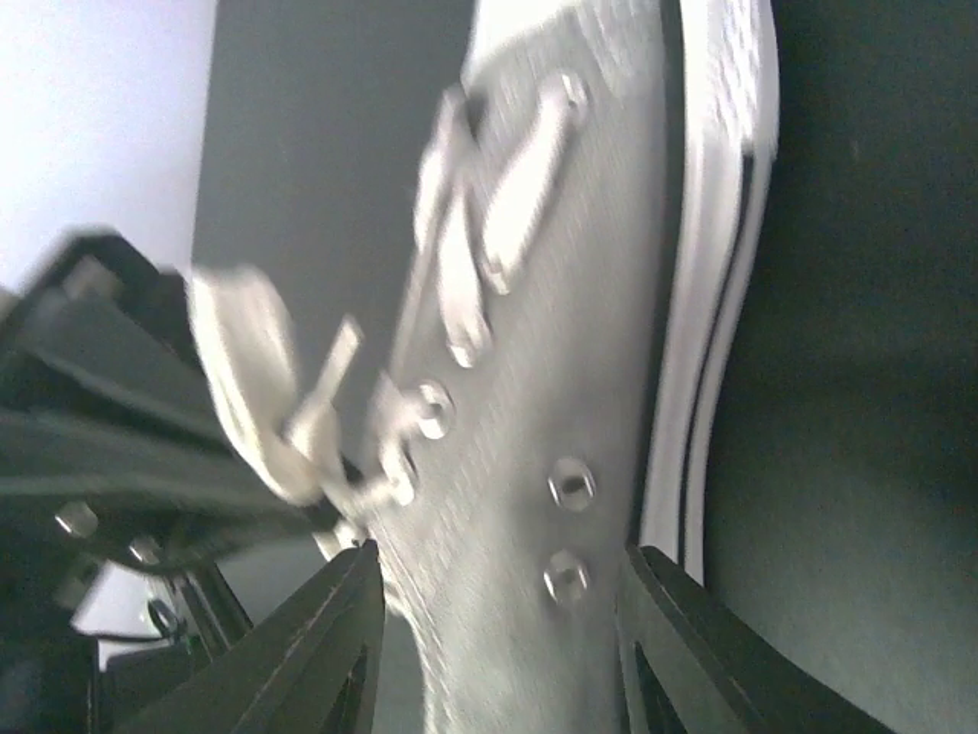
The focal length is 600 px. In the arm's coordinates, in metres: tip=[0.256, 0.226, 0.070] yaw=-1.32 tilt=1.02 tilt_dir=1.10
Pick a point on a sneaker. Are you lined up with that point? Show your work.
Sneaker: at (592, 182)
Going straight down, the gripper lands at: (604, 559)
Offset right in the image ~ 0.005 m
Offset up in the image ~ 0.071 m
Image right, in the arm's axes = (cos(yaw), sin(yaw)) = (cos(-1.32), sin(-1.32)) = (0.248, -0.969)
Image up, in the arm's axes = (-sin(yaw), cos(yaw)) = (0.969, 0.248)
Move = offset right * image right + offset up * image up = 0.005 * (0.248, -0.969) + 0.071 * (0.969, 0.248) = (0.070, 0.013) m
Target = tip + move = (0.256, 0.226) + (0.070, 0.013) = (0.326, 0.239) m
Length of the move = sqrt(0.070**2 + 0.013**2) = 0.071 m
Lined up (within 0.02 m)? 0.071 >= 0.02, so no
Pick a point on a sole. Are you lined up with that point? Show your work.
Sole: at (728, 34)
Going straight down, the gripper lands at: (604, 559)
Offset right in the image ~ 0.024 m
Offset up in the image ~ 0.099 m
Image right, in the arm's axes = (cos(yaw), sin(yaw)) = (cos(-1.32), sin(-1.32)) = (0.248, -0.969)
Image up, in the arm's axes = (-sin(yaw), cos(yaw)) = (0.969, 0.248)
Move = offset right * image right + offset up * image up = 0.024 * (0.248, -0.969) + 0.099 * (0.969, 0.248) = (0.102, 0.001) m
Target = tip + move = (0.256, 0.226) + (0.102, 0.001) = (0.358, 0.227) m
Length of the move = sqrt(0.102**2 + 0.001**2) = 0.102 m
Lined up (within 0.02 m)? 0.102 >= 0.02, so no
